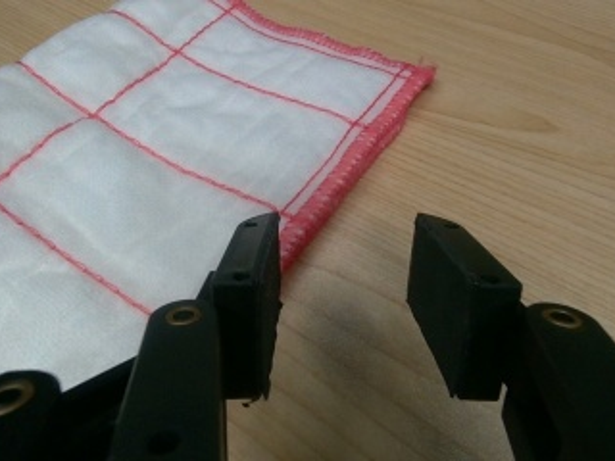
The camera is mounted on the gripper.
Between the surface at <75, 242> and the surface at <243, 146>, the lens is nearest to the surface at <75, 242>.
Between the surface at <344, 335> and the surface at <404, 212>, the lens is nearest to the surface at <344, 335>.
Between the cloth located at <139, 152> and the surface at <143, 298>, the lens is nearest to the surface at <143, 298>.
